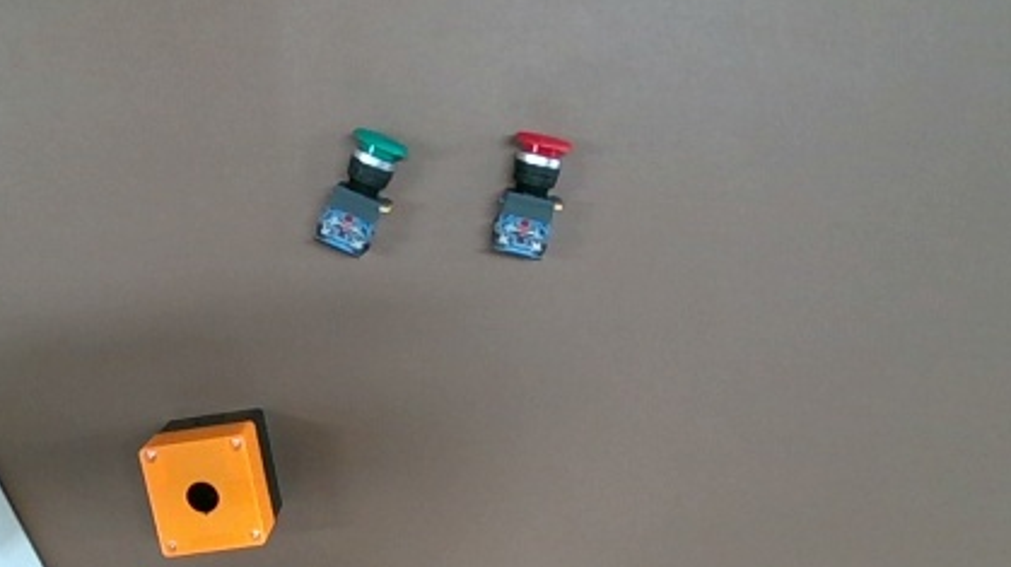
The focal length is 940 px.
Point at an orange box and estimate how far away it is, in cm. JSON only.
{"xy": [206, 469], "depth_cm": 61.6}
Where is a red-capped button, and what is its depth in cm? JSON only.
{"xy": [534, 143], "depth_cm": 59.7}
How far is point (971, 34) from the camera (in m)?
0.591
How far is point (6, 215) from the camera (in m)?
0.648
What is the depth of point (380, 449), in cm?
67.3
